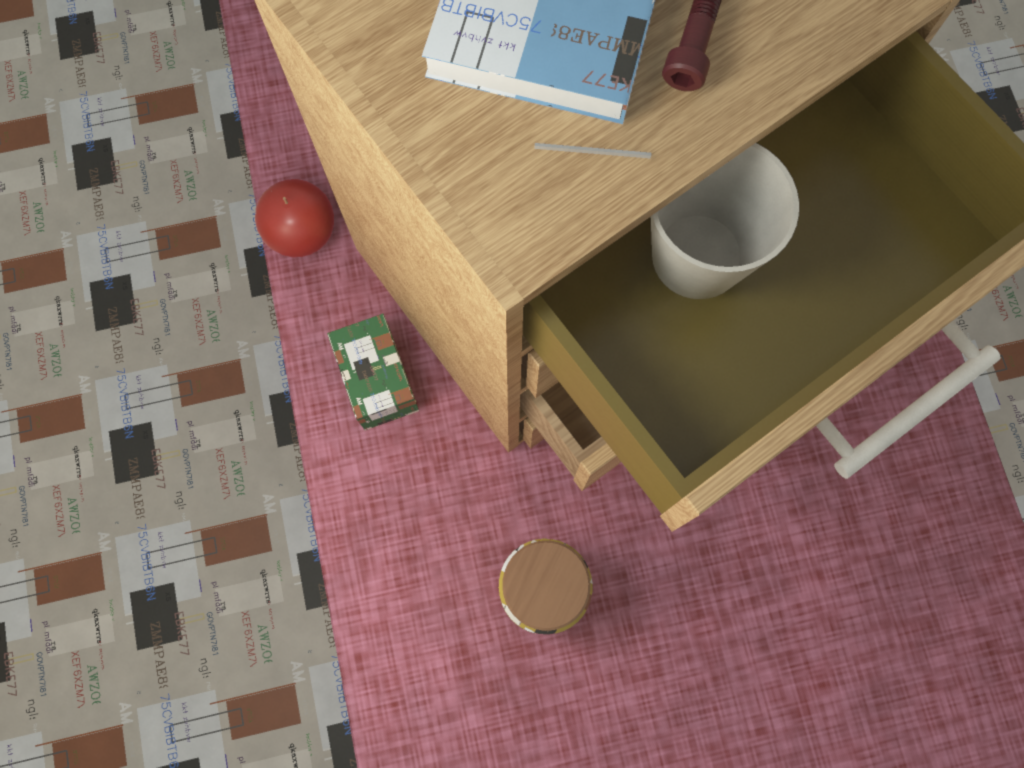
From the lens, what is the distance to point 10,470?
5.449 ft

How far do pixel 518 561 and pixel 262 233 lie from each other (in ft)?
1.343

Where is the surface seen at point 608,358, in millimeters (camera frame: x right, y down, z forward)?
(62, -16, 612)

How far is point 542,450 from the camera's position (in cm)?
92.6

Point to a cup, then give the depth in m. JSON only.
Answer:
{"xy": [725, 225], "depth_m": 0.629}

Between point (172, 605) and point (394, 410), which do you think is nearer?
point (394, 410)

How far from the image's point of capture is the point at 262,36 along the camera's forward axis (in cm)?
104.0

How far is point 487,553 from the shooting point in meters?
0.901

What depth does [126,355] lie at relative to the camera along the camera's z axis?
1713mm

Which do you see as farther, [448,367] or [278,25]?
[448,367]

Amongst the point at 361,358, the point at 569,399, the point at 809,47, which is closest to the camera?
the point at 809,47

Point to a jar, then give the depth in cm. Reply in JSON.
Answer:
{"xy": [545, 586], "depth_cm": 78.7}

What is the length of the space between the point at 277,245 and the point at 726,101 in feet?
1.706

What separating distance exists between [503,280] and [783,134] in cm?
25.9

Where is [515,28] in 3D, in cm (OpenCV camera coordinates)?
(0.2, -19.9, 53.3)

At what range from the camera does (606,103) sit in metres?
0.530

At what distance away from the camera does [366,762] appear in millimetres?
855

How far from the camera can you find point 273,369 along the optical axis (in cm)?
170.6

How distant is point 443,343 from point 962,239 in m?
0.419
